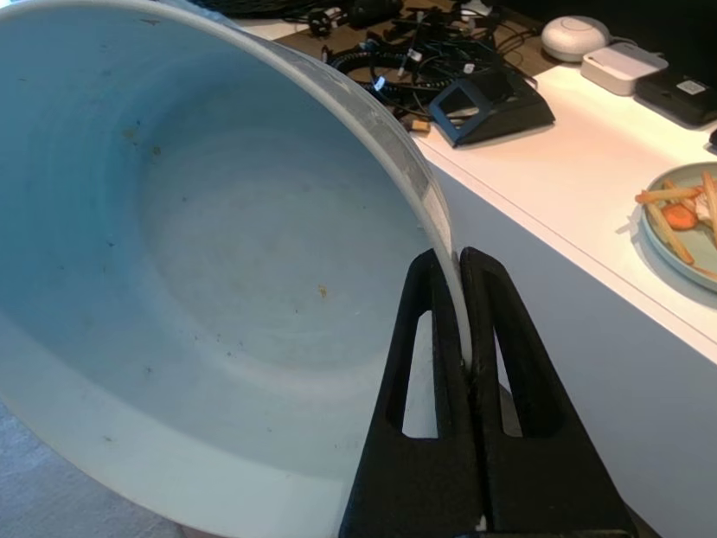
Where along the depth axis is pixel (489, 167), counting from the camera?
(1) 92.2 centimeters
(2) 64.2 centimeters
(2) 64.2 centimeters
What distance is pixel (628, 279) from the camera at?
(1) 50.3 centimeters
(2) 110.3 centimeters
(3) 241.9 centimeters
(1) 50.3 centimeters
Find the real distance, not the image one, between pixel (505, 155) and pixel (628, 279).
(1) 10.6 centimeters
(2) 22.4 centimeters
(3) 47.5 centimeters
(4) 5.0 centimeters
(2) 22.4 centimeters
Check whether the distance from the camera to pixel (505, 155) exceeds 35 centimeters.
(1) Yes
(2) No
(1) Yes
